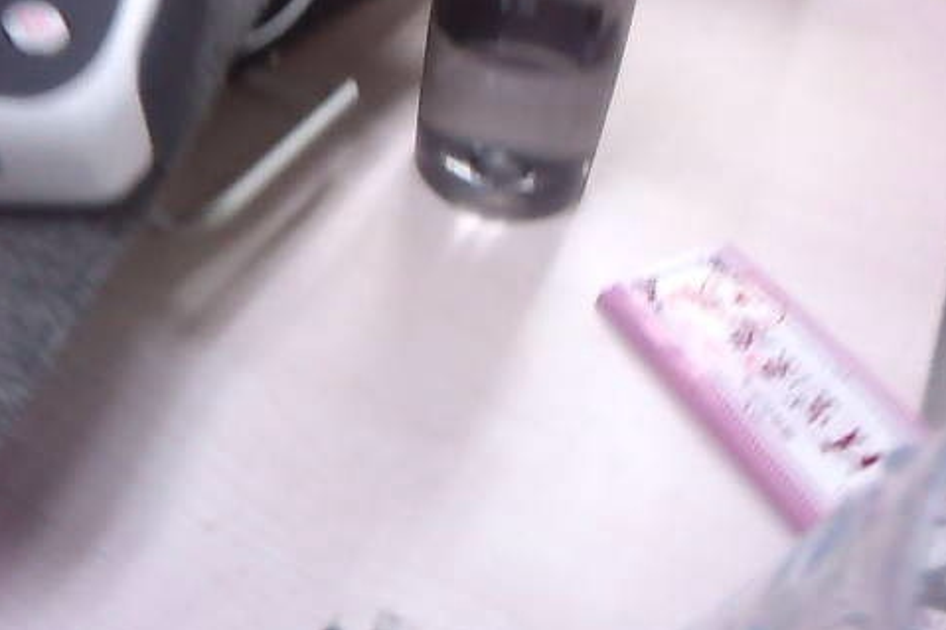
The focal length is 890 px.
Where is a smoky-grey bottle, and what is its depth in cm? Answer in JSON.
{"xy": [534, 8], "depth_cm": 28.1}
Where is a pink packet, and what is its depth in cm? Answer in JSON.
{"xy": [759, 382], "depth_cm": 28.9}
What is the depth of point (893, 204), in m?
0.368
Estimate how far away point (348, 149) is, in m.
0.359
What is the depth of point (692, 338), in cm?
29.9
